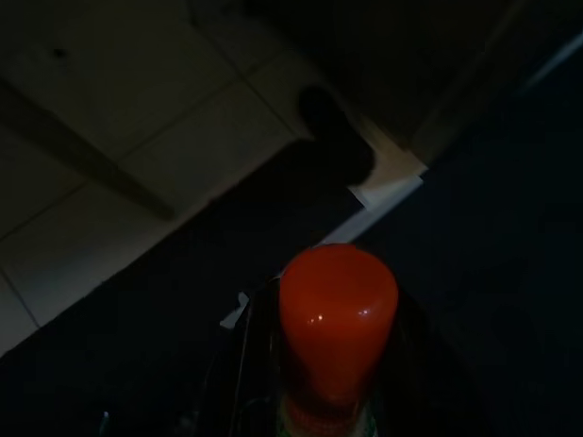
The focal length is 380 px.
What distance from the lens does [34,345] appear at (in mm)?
556

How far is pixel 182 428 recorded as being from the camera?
510 mm

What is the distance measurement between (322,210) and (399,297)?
52.9cm

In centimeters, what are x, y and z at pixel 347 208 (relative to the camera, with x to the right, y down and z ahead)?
(9.0, -1.7, 61.2)

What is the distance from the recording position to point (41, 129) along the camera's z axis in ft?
1.056

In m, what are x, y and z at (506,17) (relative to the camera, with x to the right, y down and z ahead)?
(0.191, -0.179, 0.334)

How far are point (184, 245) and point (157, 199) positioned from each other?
3.24 inches

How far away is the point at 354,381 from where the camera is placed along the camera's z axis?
7.6cm

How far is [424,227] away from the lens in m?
0.603

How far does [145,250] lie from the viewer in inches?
23.24

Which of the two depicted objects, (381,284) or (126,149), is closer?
(381,284)

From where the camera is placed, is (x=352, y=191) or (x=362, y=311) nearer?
(x=362, y=311)

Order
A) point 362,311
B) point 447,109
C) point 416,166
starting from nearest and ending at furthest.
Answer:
point 362,311 → point 447,109 → point 416,166

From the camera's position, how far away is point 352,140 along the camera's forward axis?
634mm

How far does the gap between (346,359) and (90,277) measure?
60.4cm

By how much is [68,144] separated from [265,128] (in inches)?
13.86

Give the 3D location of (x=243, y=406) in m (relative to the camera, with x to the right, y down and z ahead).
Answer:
(-0.008, 0.030, 0.062)

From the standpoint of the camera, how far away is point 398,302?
0.080 metres

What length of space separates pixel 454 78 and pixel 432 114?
0.079 meters

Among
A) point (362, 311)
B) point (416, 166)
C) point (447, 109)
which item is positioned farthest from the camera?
point (416, 166)

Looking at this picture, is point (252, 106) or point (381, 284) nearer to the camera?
point (381, 284)

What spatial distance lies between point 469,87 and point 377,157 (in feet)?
0.736

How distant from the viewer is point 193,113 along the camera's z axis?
662mm
